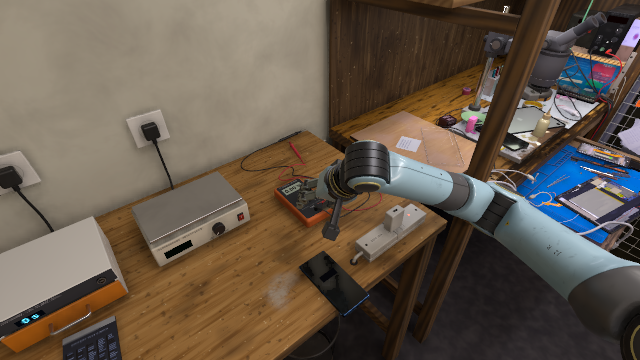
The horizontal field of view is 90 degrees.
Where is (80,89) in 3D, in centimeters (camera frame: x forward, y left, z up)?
(70.0, 51.8, 19.6)

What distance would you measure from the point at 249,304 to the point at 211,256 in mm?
162

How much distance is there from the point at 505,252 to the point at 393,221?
1333 mm

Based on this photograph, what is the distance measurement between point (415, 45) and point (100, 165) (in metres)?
1.171

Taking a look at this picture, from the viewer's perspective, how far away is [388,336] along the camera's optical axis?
48.00 inches

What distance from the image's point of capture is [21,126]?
66.8 cm

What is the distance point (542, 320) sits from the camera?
4.735 feet

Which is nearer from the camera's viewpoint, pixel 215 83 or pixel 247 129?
pixel 215 83

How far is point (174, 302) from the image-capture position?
2.162 feet

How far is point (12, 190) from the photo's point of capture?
2.310ft

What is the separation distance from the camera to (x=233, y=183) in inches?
37.51

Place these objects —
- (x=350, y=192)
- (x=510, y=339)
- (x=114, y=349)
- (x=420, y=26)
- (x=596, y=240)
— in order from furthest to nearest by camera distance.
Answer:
(x=510, y=339)
(x=420, y=26)
(x=596, y=240)
(x=114, y=349)
(x=350, y=192)

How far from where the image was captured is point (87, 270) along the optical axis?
61.4 centimetres

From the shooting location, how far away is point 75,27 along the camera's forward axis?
25.42 inches

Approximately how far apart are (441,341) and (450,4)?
128.5 centimetres

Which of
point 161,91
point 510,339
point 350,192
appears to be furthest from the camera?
point 510,339

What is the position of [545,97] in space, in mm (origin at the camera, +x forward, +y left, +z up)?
(1049, -730, 267)

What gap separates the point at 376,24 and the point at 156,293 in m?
1.037

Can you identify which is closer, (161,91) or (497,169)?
(161,91)

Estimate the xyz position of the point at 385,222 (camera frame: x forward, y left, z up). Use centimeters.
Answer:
(75.0, -15.2, -9.8)

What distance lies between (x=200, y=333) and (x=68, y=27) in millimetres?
650

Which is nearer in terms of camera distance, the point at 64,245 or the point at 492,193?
the point at 492,193

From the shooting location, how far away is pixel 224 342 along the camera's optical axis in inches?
23.46
